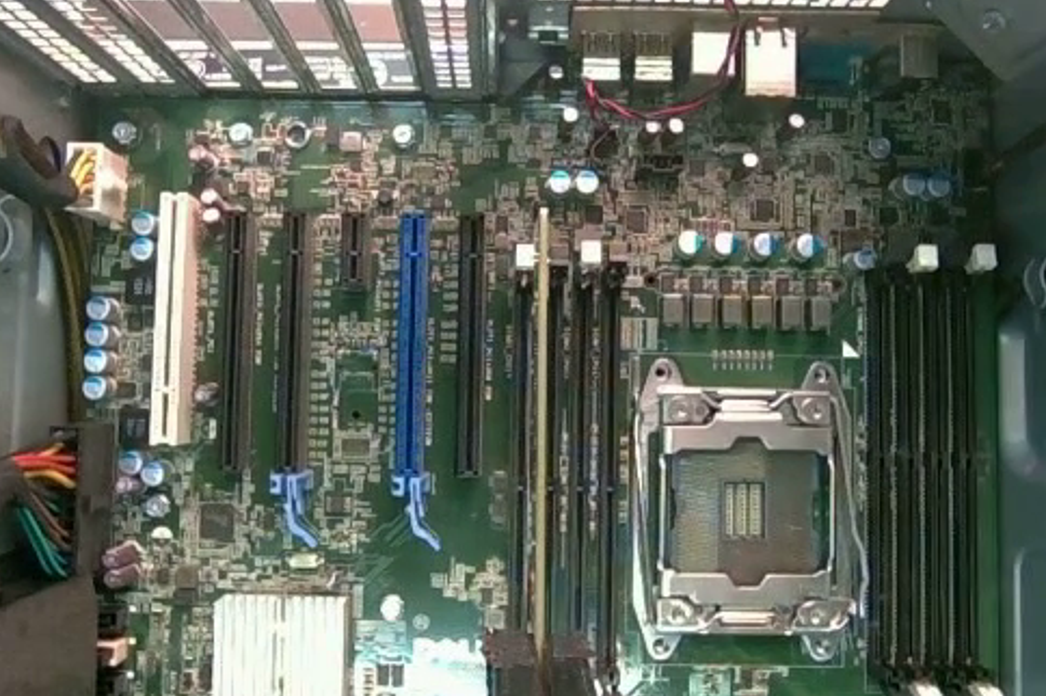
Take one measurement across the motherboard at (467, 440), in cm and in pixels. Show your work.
Physical size ≈ 30.6 cm
Edges: (122, 446), (995, 433)
Size in the image = √((995 - 122)² + (446 - 433)²) = 873 px
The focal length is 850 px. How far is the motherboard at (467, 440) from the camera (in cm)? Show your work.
Distance = focal length · physical size / size in the image = 850 · 30.6 / 873 = 29.8 cm
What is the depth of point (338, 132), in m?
0.304
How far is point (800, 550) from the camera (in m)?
0.293
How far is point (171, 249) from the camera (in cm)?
28.8
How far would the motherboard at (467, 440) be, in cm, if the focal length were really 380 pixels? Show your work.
Distance = focal length · physical size / size in the image = 380 · 30.6 / 873 = 13.3 cm
